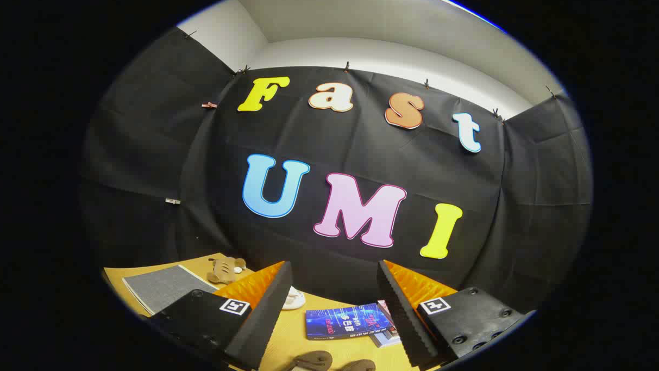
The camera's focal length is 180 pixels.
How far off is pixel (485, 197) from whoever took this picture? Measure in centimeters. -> 65.1 centimeters or so.
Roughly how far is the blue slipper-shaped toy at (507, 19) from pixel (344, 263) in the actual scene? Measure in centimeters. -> This image doesn't seem to have a blue slipper-shaped toy in it.
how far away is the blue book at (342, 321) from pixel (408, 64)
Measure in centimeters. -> That's roughly 163.5 centimeters.
